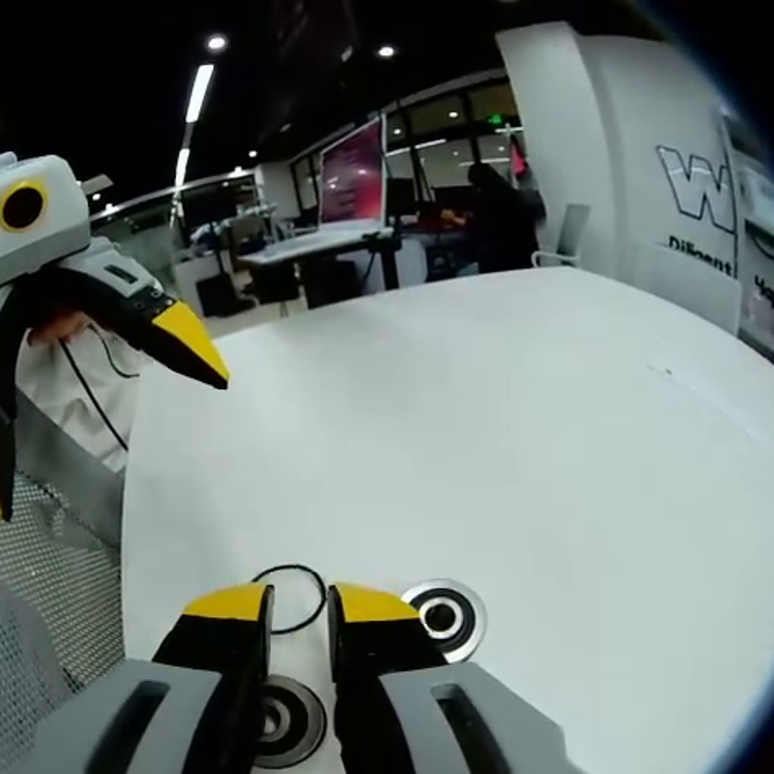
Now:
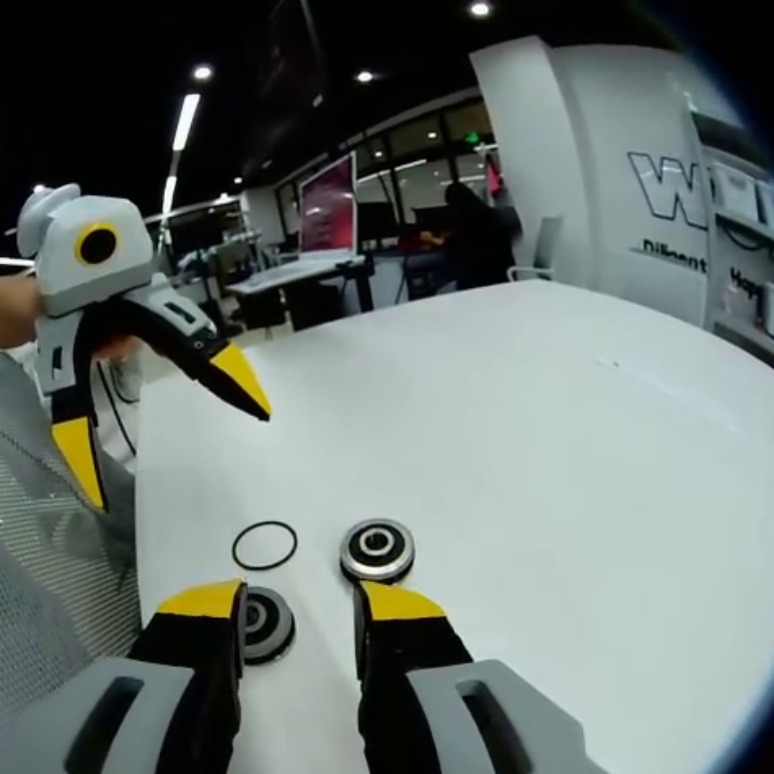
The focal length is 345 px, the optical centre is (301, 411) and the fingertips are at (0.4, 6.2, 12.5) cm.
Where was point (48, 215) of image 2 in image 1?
out of view
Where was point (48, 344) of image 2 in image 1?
out of view
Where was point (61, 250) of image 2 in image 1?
out of view
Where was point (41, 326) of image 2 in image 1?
out of view
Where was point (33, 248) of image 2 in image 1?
out of view
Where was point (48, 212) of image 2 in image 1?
out of view
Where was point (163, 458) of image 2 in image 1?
[153, 455]
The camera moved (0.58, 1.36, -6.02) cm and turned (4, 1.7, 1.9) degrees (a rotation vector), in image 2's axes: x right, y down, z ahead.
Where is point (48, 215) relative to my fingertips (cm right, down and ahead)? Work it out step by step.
In image 1: out of view, so can't triangulate
Depth by eye ≈ 13.9 cm
Right of the camera ≈ -15.1 cm
Down from the camera ≈ -11.7 cm
From the fingertips = (right, down, depth) − fingertips = (-15.1, -11.7, 13.9) − (0.4, 6.2, 12.5) = (-15.5, -17.9, 1.4) cm
Between the fingers? no
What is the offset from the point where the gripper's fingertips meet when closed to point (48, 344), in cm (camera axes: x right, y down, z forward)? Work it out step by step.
In image 1: out of view, so can't triangulate
Depth by eye ≈ 16.3 cm
Right of the camera ≈ -15.1 cm
Down from the camera ≈ -4.0 cm
From the fingertips = (right, down, depth) − fingertips = (-15.1, -4.0, 16.3) − (0.4, 6.2, 12.5) = (-15.5, -10.2, 3.8) cm
Between the fingers? no
